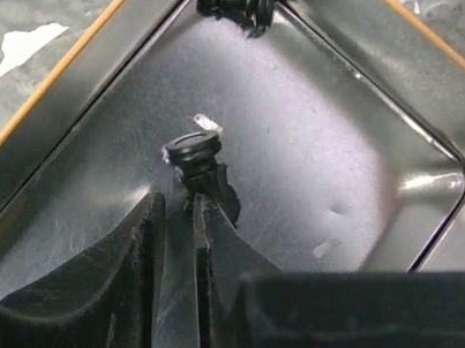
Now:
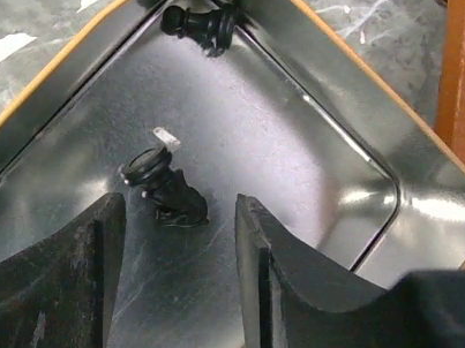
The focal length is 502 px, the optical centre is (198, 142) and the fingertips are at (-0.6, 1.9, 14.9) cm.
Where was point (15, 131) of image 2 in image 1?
[47, 120]
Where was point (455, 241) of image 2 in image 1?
out of view
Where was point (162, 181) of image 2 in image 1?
[203, 169]
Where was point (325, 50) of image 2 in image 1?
[378, 16]
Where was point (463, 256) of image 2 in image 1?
out of view
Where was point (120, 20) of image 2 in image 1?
out of view
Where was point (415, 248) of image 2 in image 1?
out of view
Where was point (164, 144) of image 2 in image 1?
[207, 131]
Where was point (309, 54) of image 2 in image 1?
[359, 24]
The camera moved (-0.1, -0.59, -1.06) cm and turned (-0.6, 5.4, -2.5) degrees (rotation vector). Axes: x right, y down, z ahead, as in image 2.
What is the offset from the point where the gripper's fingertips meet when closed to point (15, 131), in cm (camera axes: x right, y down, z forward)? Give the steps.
Same point in image 1: (47, 120)
Lens distortion: small
Without the rotation = (47, 120) rotated by (0.6, -5.4, 2.5) degrees = (-5, 106)
Disparity in y = 106 - 131 = -25 px
Pixels from centre = 106 - 142 = -36 px
Depth = (focal length · move down - pixels from centre · move ahead) / disparity = (502 · (-0.59) - (-36) · (-1.06)) / (-25) = (-296.18 - 38.16) / (-25) = -334.34 / (-25) = 13.4 cm
Right of the camera = (x - centre x) · depth / focal length = (15 - 198) · 13.4 / 502 = -4.9 cm
Down from the camera = (y - centre y) · depth / focal length = (131 - 142) · 13.4 / 502 = -0.3 cm
From the fingertips = (right, down, depth) - fingertips = (-4.9, -0.3, 13.4) - (-0.6, 1.9, 14.9) = (-4.3, -2.2, -1.5) cm
Would the fingertips close on that exact spot? no
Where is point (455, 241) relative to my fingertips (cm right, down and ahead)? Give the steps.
Same point in image 1: out of view, so can't triangulate
Estimated depth ≈ 14.6 cm
Right of the camera = (x - centre x) · depth / focal length = (455 - 198) · 14.6 / 502 = 7.5 cm
Down from the camera = (y - centre y) · depth / focal length = (241 - 142) · 14.6 / 502 = 2.9 cm
From the fingertips = (right, down, depth) - fingertips = (7.5, 2.9, 14.6) - (-0.6, 1.9, 14.9) = (8.1, 1.0, -0.3) cm
Would the fingertips close on that exact spot? no
